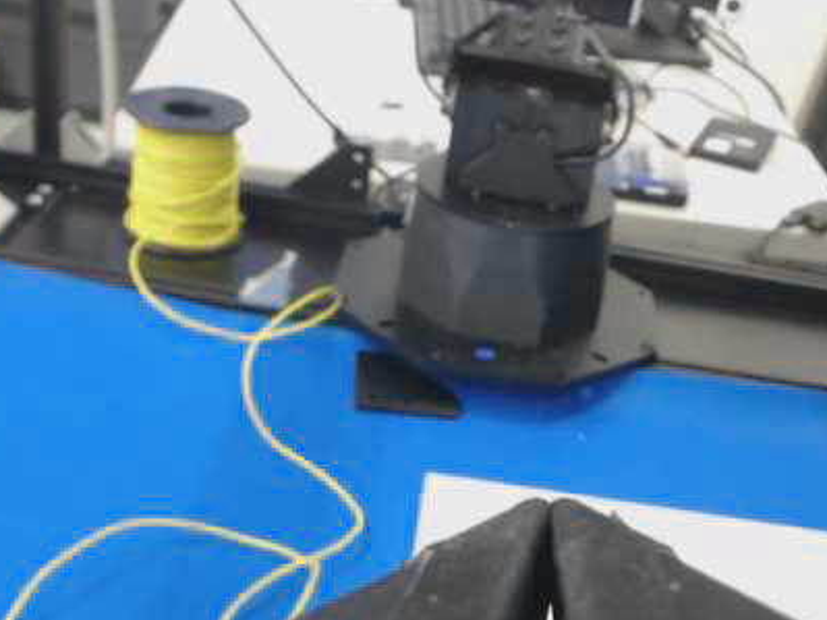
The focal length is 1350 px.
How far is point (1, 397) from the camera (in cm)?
67.4
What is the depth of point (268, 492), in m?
0.640
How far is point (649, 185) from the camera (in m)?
1.102
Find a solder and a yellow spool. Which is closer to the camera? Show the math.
Solder: pixel (289, 453), depth ≈ 67.0 cm
Yellow spool: pixel (187, 171), depth ≈ 82.6 cm
Depths: 67.0 < 82.6
Answer: solder
